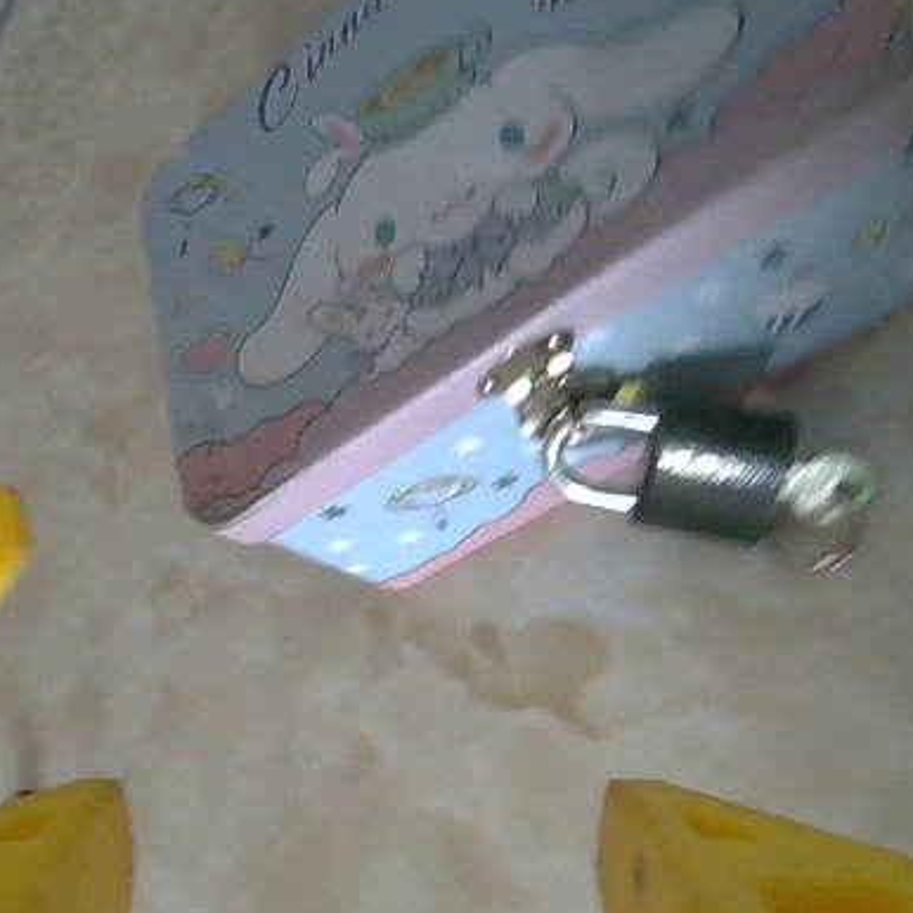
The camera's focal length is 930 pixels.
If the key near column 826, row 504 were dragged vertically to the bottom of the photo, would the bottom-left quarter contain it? no
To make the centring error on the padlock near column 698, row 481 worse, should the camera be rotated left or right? left
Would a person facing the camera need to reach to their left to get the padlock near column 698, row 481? yes
